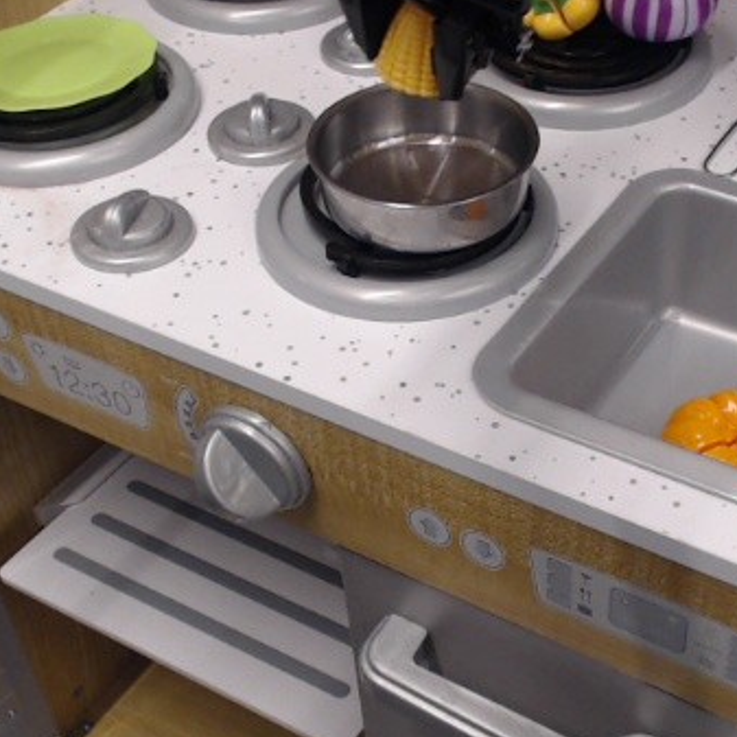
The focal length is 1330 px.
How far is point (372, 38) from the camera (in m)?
0.561
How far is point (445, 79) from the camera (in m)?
0.546
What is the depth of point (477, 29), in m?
0.515
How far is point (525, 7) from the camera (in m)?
0.497
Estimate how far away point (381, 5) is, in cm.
55.2
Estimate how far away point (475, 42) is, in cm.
52.1
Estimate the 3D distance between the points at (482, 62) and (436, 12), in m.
0.041
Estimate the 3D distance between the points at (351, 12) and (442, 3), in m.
0.047
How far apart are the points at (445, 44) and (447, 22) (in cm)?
1.2
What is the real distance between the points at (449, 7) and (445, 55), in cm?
1.9
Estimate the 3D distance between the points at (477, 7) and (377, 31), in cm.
6.9
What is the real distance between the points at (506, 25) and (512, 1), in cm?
1.2
